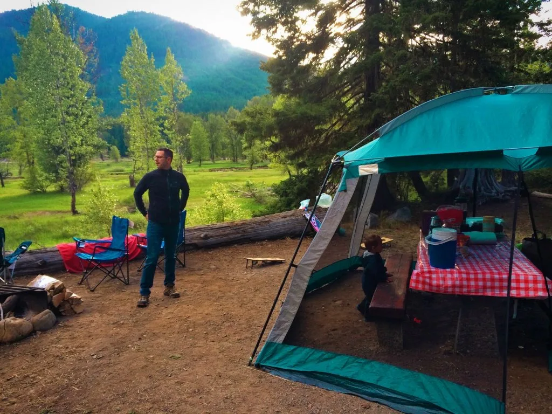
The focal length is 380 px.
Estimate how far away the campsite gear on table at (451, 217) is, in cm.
409.0
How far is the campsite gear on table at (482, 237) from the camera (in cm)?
377.3
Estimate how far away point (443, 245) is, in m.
3.04
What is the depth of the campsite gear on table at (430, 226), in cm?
379.7
